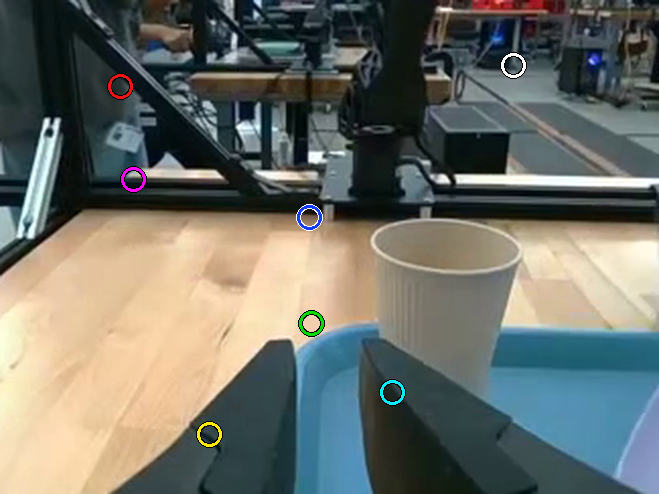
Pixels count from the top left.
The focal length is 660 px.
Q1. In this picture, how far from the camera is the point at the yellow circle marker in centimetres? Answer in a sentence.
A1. The depth of the point at the yellow circle marker is 7.0 centimetres.

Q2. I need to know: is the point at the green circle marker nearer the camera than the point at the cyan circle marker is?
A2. No

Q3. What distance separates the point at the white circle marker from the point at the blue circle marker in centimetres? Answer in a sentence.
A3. The distance separating the point at the white circle marker and the point at the blue circle marker is roughly 485.0 centimetres.

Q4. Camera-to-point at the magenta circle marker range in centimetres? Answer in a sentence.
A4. In this image, the depth of the point at the magenta circle marker is roughly 79.4 centimetres.

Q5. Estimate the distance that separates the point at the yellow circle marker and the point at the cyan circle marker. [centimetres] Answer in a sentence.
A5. The direct distance between the point at the yellow circle marker and the point at the cyan circle marker works out to 2.7 centimetres.

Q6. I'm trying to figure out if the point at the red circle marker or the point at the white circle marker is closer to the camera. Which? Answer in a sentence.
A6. Of the two, the point at the red circle marker and the point at the white circle marker, the one nearest the camera is the point at the red circle marker.

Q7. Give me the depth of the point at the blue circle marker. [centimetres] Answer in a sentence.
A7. Looking through the camera, the point at the blue circle marker is about 74.8 centimetres away.

